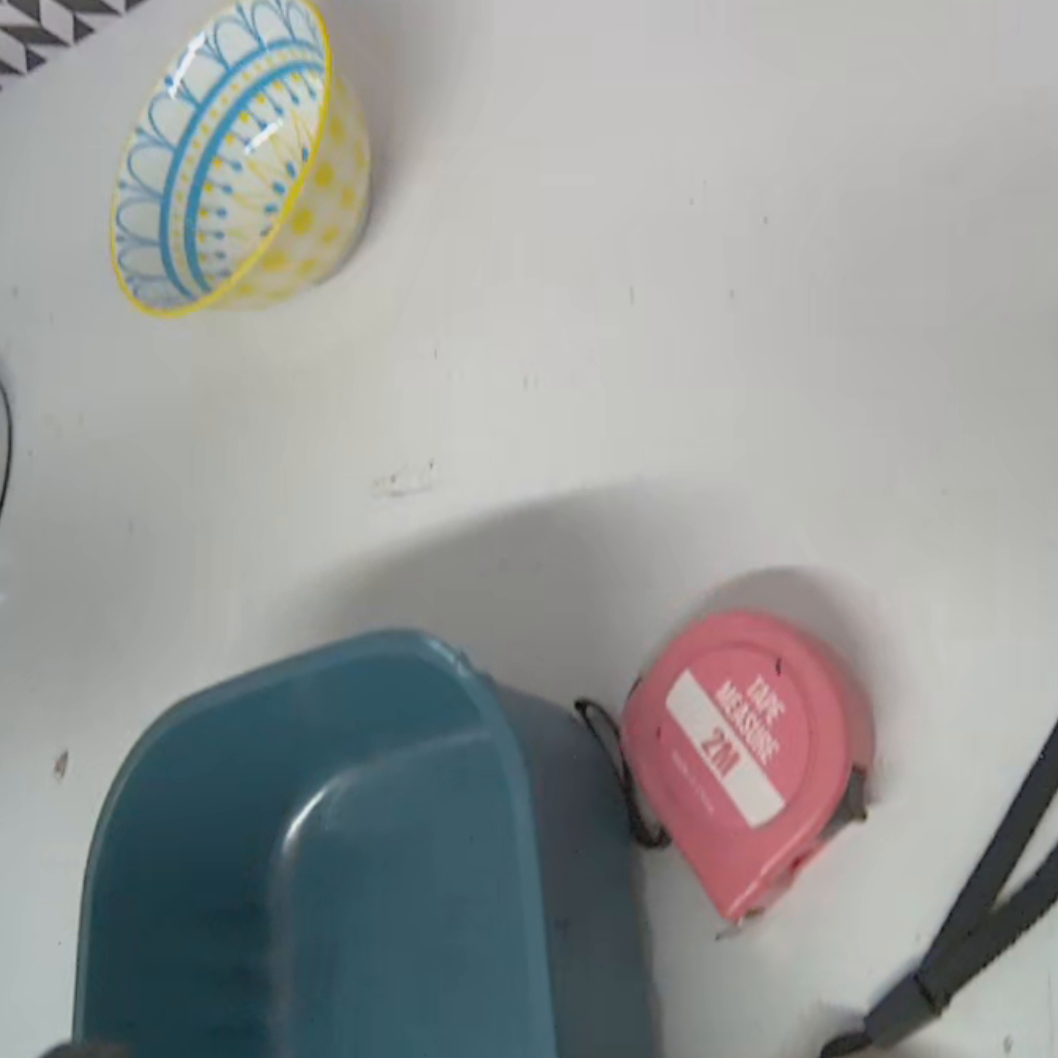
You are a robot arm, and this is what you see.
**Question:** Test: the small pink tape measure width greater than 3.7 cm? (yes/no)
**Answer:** Yes

